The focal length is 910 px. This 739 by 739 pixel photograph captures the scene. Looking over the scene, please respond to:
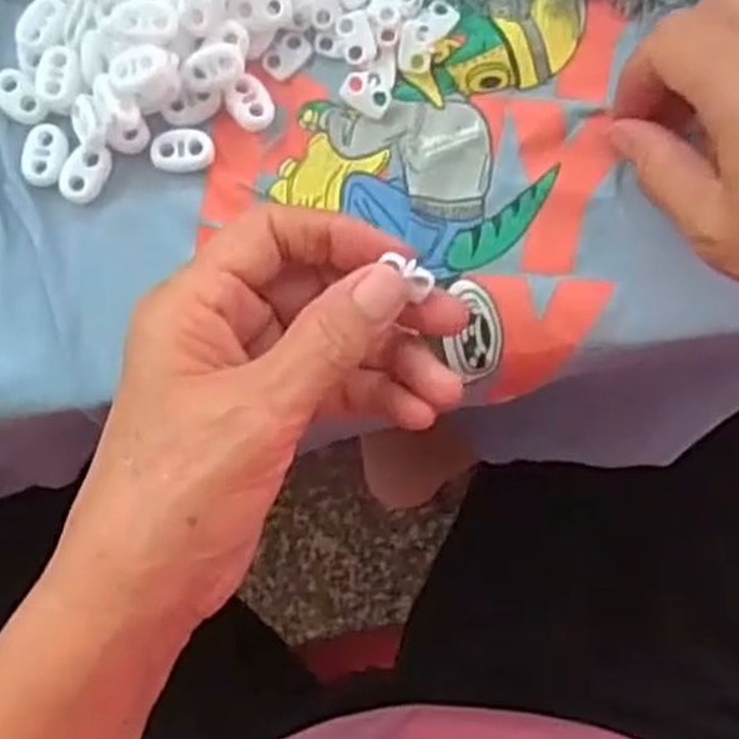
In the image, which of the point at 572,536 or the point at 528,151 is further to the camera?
the point at 572,536

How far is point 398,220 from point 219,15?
0.096 meters

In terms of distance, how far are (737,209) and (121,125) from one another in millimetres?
202

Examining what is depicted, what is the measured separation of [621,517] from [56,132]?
1.041 feet

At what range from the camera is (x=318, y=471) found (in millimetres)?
858

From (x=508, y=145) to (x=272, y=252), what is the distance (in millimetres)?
106

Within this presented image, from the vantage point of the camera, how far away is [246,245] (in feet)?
0.886

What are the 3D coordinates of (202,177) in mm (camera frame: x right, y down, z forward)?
(-61, -70, 325)

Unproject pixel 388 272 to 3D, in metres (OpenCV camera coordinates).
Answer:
(0.006, -0.030, 0.274)

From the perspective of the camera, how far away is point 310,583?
84.9 cm

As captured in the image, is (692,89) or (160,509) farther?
(692,89)

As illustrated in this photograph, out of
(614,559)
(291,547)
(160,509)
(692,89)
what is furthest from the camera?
(291,547)

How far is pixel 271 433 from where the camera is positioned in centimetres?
24.6

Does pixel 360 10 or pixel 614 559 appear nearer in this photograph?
pixel 360 10

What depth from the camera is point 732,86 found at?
25.7cm

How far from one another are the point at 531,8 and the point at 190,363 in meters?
0.187

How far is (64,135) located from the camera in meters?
0.317

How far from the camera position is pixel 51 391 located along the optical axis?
1.035 feet

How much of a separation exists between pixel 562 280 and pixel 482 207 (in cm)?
3.8

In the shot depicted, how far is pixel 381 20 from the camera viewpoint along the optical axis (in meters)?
0.322

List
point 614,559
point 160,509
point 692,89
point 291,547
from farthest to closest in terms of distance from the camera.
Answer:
point 291,547 → point 614,559 → point 692,89 → point 160,509

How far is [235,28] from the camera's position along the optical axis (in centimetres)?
31.0

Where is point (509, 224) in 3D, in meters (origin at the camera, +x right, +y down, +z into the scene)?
(0.050, -0.053, 0.326)
